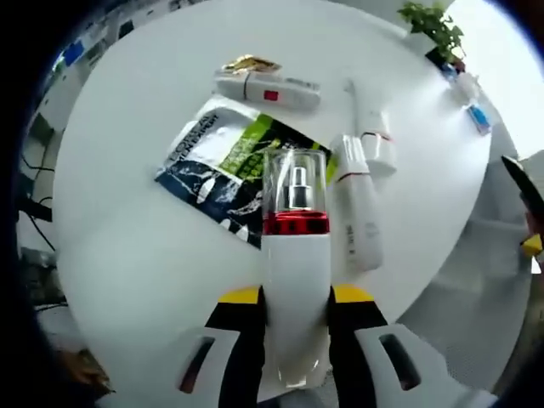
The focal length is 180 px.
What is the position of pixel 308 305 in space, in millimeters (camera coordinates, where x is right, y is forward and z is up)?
(11, 89, -53)

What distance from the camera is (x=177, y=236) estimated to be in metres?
0.136

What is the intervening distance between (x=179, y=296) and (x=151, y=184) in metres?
0.110

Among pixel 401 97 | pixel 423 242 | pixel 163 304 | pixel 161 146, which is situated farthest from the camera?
pixel 401 97

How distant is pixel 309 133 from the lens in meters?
0.182

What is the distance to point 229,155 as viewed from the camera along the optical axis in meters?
0.157

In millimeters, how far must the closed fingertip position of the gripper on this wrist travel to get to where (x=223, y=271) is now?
54

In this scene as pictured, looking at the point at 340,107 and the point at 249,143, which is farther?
the point at 340,107

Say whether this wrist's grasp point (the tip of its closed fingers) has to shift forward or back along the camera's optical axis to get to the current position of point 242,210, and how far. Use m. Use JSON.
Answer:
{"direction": "forward", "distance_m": 0.026}

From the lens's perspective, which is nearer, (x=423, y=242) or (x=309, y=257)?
(x=309, y=257)

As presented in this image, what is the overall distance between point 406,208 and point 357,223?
10.0cm

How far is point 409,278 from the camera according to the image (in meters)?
0.170

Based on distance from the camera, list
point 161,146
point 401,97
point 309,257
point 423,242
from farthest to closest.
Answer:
point 401,97
point 423,242
point 161,146
point 309,257

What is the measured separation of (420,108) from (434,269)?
31.3 centimetres

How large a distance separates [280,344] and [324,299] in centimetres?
4.2

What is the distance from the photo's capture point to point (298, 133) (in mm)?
175

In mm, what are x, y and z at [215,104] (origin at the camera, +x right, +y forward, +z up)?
(-84, 166, 119)

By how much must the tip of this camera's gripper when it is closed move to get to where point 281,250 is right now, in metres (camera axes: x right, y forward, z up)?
(-0.002, -0.029, 0.029)

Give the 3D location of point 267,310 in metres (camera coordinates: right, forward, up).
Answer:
(-0.013, 0.093, -0.059)

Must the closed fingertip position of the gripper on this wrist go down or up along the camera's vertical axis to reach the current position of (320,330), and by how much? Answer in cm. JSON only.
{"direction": "down", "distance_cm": 2.2}

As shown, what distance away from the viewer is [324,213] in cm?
10.3

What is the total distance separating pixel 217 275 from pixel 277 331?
0.074 meters

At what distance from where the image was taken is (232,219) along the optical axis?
0.482ft

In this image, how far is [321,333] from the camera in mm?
90

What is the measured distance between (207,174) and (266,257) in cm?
9.9

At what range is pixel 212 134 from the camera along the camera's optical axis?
158 millimetres

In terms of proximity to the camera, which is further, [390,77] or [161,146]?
[390,77]
